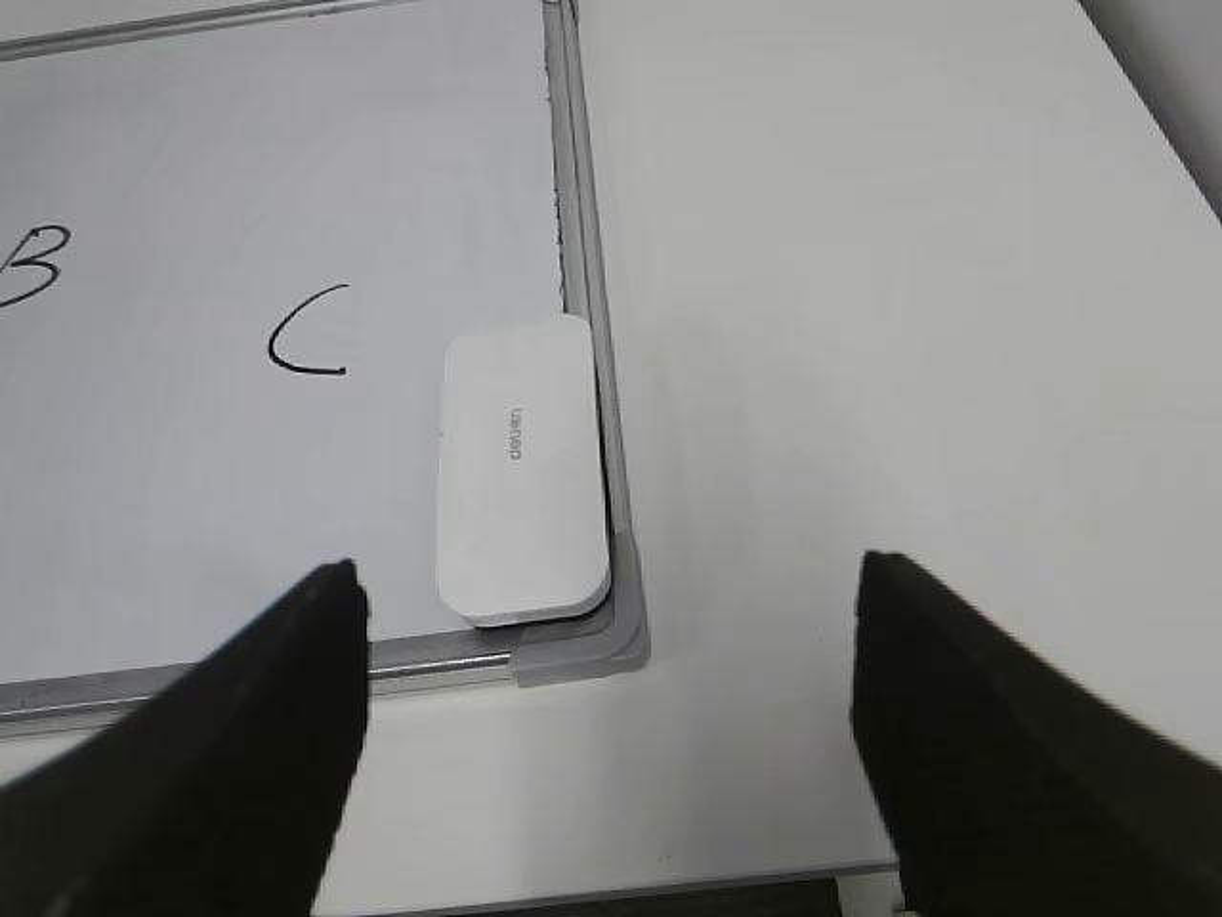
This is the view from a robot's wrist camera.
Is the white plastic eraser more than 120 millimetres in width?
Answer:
no
